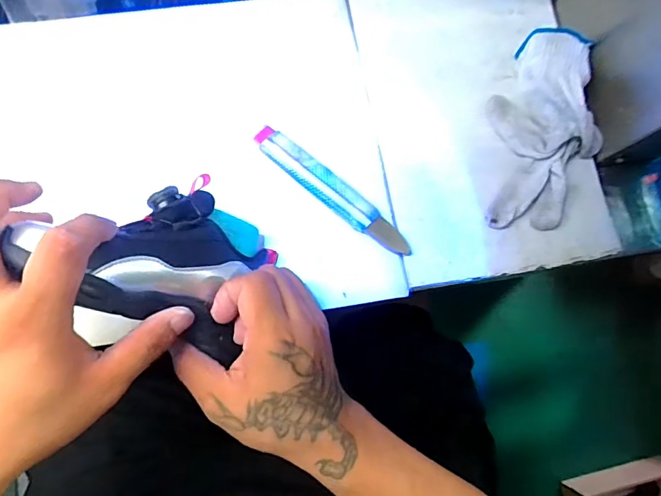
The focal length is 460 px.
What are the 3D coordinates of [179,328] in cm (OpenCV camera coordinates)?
(-9.6, 5.1, 28.9)

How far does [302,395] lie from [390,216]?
185 mm

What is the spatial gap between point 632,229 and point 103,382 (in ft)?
1.498

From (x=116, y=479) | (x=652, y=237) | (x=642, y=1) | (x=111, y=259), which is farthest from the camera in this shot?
(x=116, y=479)

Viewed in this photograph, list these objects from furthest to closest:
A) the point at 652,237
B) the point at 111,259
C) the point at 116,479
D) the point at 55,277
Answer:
1. the point at 116,479
2. the point at 652,237
3. the point at 111,259
4. the point at 55,277

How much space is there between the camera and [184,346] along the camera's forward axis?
0.312 meters

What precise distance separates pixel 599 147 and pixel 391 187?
193 millimetres

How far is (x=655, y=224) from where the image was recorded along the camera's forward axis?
40.7cm

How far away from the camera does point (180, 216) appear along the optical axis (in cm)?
31.8

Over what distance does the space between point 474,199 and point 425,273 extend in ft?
0.268

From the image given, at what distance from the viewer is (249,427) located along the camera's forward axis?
290mm

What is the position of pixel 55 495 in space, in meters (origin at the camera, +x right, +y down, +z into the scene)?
(-0.297, 0.267, 0.491)

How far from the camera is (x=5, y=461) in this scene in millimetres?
231

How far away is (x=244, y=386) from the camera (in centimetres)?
28.9

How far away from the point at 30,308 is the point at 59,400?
0.169 feet

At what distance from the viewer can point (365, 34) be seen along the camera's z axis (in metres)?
0.435

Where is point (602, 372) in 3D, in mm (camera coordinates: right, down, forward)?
(789, 361, 1322)

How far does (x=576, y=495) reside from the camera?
3.465 feet

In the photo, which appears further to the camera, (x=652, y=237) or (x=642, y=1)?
(x=652, y=237)

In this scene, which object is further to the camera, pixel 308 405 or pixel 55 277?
pixel 308 405

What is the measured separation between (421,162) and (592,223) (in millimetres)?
164

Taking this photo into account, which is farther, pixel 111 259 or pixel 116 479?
pixel 116 479

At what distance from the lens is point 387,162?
1.369 ft
